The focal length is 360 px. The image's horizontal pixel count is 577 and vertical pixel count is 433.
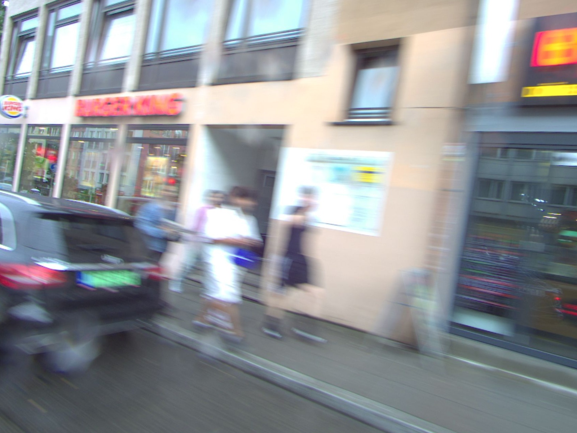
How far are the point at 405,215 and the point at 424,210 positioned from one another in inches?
9.8

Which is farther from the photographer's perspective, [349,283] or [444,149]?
[349,283]

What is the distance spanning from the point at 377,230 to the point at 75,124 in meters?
8.56

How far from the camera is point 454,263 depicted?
14.8 ft

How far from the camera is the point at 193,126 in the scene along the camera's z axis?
7.10m

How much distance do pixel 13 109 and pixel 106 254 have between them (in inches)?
404

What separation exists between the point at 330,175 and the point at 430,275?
6.60 feet

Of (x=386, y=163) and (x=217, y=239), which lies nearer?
(x=217, y=239)

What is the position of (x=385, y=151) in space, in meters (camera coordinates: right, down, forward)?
(1.37, -0.88, 5.07)

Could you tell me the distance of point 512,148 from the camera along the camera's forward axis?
433 cm

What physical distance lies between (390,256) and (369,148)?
1516mm

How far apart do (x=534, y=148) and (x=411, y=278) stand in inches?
80.2

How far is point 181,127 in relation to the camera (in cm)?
720

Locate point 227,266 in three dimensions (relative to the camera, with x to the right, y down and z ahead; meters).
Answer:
(-0.68, 0.53, 3.94)

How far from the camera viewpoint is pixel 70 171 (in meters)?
9.73

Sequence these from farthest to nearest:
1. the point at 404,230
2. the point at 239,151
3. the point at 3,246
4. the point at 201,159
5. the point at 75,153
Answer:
the point at 75,153, the point at 239,151, the point at 201,159, the point at 404,230, the point at 3,246

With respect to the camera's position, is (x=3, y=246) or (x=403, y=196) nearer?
(x=3, y=246)

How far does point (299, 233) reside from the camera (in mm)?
4266

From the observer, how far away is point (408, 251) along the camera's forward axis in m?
4.80

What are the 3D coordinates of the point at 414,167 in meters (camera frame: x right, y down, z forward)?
(1.71, -0.64, 4.87)

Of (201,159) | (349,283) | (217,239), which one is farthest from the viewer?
(201,159)

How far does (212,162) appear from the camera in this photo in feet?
23.9

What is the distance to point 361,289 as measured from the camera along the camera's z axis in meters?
5.05
